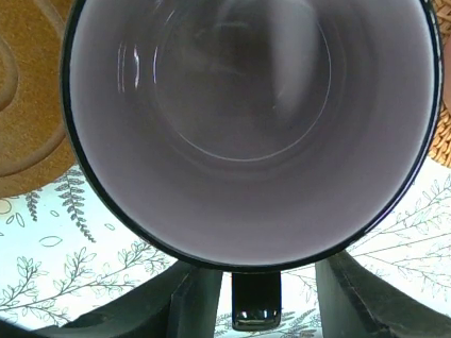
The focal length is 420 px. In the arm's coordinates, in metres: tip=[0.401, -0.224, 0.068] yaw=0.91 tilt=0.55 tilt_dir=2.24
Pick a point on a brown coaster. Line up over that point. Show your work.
Brown coaster: at (2, 6)
Where the gripper would land: (267, 242)
Gap right in the image ≈ -0.094 m
Gap up in the image ≈ 0.080 m
Image right, in the arm's axes = (cos(yaw), sin(yaw)) = (cos(0.91), sin(0.91)) = (0.614, 0.790)
Image up, in the arm's axes = (-sin(yaw), cos(yaw)) = (-0.790, 0.614)
Move = gap right × image right + gap up × image up = -0.094 × (0.614, 0.790) + 0.080 × (-0.790, 0.614) = (-0.121, -0.025) m
Goal = tip + move = (0.401, -0.224) + (-0.121, -0.025) = (0.280, -0.249) m
Length of the move = √((-0.121)² + (-0.025)²) = 0.124 m
Lined up already (within 0.02 m)? 0.124 ≥ 0.02, so no
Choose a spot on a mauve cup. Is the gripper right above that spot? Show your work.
Mauve cup: at (252, 72)
Where the gripper would land: (267, 242)
Gap right in the image ≈ -0.001 m
Gap up in the image ≈ 0.056 m
Image right, in the arm's axes = (cos(yaw), sin(yaw)) = (cos(0.91), sin(0.91)) = (0.614, 0.790)
Image up, in the arm's axes = (-sin(yaw), cos(yaw)) = (-0.790, 0.614)
Move = gap right × image right + gap up × image up = -0.001 × (0.614, 0.790) + 0.056 × (-0.790, 0.614) = (-0.045, 0.034) m
Goal = tip + move = (0.401, -0.224) + (-0.045, 0.034) = (0.356, -0.190) m
Length of the move = √((-0.045)² + 0.034²) = 0.056 m
Lined up (within 0.02 m)? 0.056 ≥ 0.02, so no
